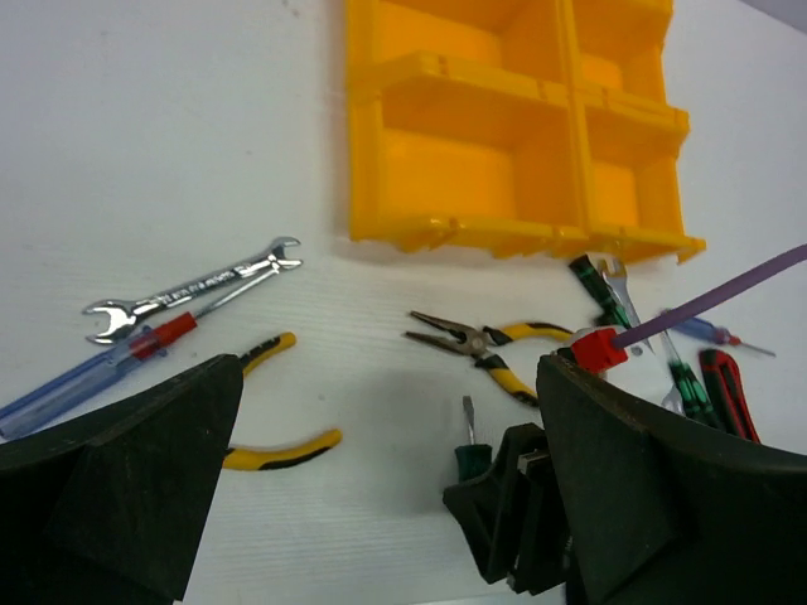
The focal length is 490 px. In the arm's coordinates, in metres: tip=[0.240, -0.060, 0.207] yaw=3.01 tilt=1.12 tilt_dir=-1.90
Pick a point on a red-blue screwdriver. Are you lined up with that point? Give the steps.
Red-blue screwdriver: at (88, 380)
Where the gripper would land if it went straight down: (281, 388)
Gap right in the image ≈ -0.115 m
Gap up in the image ≈ 0.003 m
Image right, in the arm's axes = (cos(yaw), sin(yaw)) = (cos(3.01), sin(3.01)) = (-0.991, 0.131)
Image up, in the arm's axes = (-sin(yaw), cos(yaw)) = (-0.131, -0.991)
Move = gap right × image right + gap up × image up = -0.115 × (-0.991, 0.131) + 0.003 × (-0.131, -0.991) = (0.114, -0.018) m
New position = tip + move = (0.240, -0.060) + (0.114, -0.018) = (0.354, -0.078) m
Length of the move = √(0.114² + (-0.018)²) = 0.115 m
Lined up (within 0.02 m)? 0.115 ≥ 0.02, so no
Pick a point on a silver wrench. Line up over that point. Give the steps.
Silver wrench: at (189, 293)
Where the gripper would land if it went straight down: (281, 388)
Gap right in the image ≈ -0.065 m
Gap up in the image ≈ 0.063 m
Image right, in the arm's axes = (cos(yaw), sin(yaw)) = (cos(3.01), sin(3.01)) = (-0.991, 0.131)
Image up, in the arm's axes = (-sin(yaw), cos(yaw)) = (-0.131, -0.991)
Move = gap right × image right + gap up × image up = -0.065 × (-0.991, 0.131) + 0.063 × (-0.131, -0.991) = (0.056, -0.071) m
New position = tip + move = (0.240, -0.060) + (0.056, -0.071) = (0.296, -0.131) m
Length of the move = √(0.056² + (-0.071)²) = 0.090 m
Lined up before the move (within 0.02 m)? 0.090 ≥ 0.02, so no
